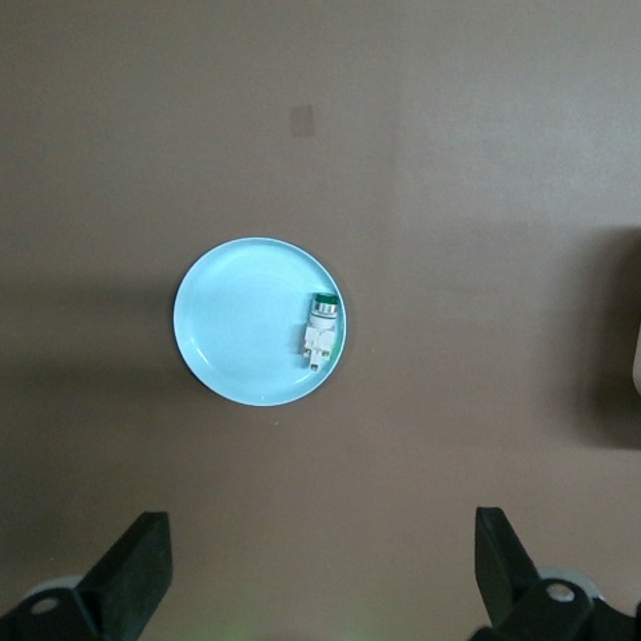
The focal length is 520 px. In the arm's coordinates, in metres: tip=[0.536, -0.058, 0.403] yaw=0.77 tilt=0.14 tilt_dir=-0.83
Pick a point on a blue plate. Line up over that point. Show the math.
Blue plate: pixel (245, 297)
Where the gripper would land: (350, 295)
Gap right in the image ≈ -0.115 m
Gap up in the image ≈ 0.001 m
Image right, in the arm's axes = (cos(yaw), sin(yaw)) = (cos(0.77), sin(0.77)) = (0.718, 0.696)
Image up, in the arm's axes = (-sin(yaw), cos(yaw)) = (-0.696, 0.718)
Move = gap right · image right + gap up · image up = -0.115 · (0.718, 0.696) + 0.001 · (-0.696, 0.718) = (-0.083, -0.079) m
New position = tip + move = (0.536, -0.058) + (-0.083, -0.079) = (0.453, -0.137) m
Distance to move = √((-0.083)² + (-0.079)²) = 0.115 m
Already lined up (within 0.02 m)? 0.115 ≥ 0.02, so no
